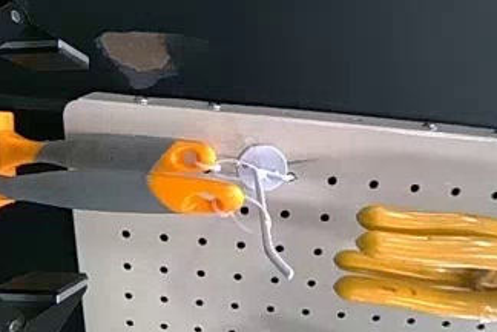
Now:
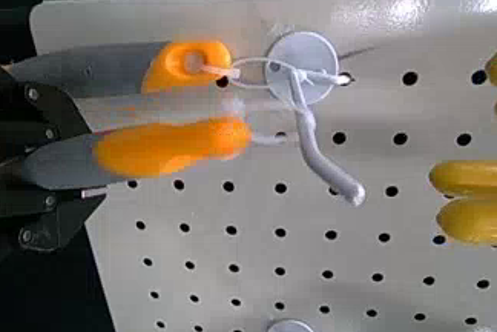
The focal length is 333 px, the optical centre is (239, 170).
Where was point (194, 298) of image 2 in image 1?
[163, 326]
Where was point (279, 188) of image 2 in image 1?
[240, 245]
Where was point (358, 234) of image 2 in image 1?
[293, 280]
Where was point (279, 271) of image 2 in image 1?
[234, 305]
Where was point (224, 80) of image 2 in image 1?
[209, 171]
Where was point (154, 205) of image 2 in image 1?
[141, 251]
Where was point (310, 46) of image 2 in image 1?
[269, 155]
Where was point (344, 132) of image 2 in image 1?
[288, 210]
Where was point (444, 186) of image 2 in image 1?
[340, 265]
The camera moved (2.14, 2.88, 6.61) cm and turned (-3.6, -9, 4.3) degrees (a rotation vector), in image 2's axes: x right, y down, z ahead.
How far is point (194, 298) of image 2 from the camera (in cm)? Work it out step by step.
Same point in image 1: (163, 326)
Lens distortion: small
With the camera's turn undone = (163, 326) rotated by (3.6, 9, -4.3) degrees = (228, 301)
Shift in x = 228 - 194 = 34 px
Pixels from centre = 228 - 239 = -11 px
Depth = (focal length * move right - pixels from centre * move ahead) / shift = (333 * 2.14 - (-11) * 6.61) / 34 = (712.62 - (-72.71)) / 34 = 785.33 / 34 = 23.1 cm
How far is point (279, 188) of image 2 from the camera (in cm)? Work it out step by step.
Same point in image 1: (240, 245)
Lens distortion: small
With the camera's turn undone = (240, 245) rotated by (3.6, 9, -4.3) degrees = (297, 222)
Shift in y = 222 - 188 = 34 px
Pixels from centre = 222 - 170 = 52 px
Depth = (focal length * move down - pixels from centre * move ahead) / shift = (333 * 2.88 - 52 * 6.61) / 34 = (959.04 - 343.72) / 34 = 615.32 / 34 = 18.1 cm
